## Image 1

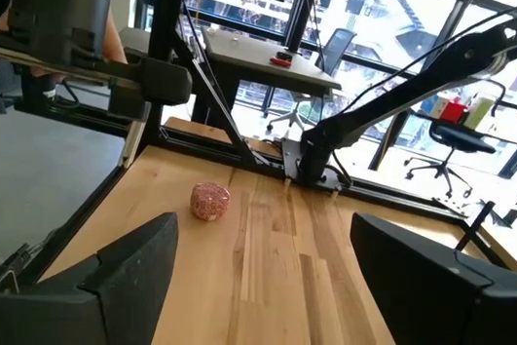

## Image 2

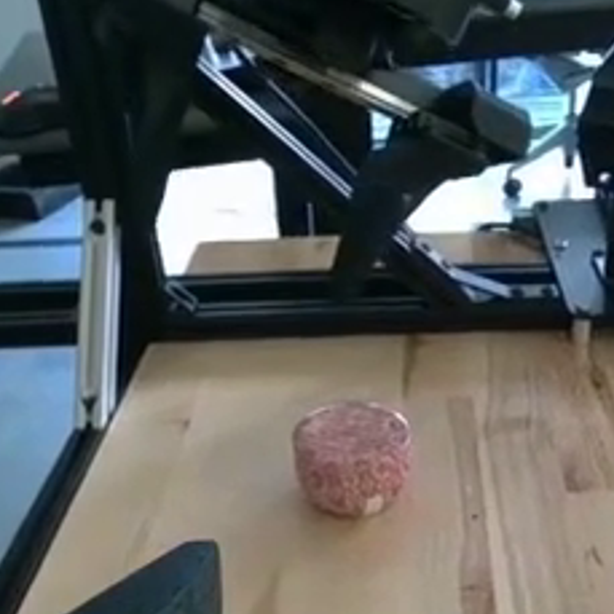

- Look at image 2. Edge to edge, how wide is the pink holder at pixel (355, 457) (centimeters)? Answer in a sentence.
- The pink holder at pixel (355, 457) is roughly 6.0 centimetres across.
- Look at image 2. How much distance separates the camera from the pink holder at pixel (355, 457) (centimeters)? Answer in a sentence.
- The depth of the pink holder at pixel (355, 457) is 44.1 centimetres.
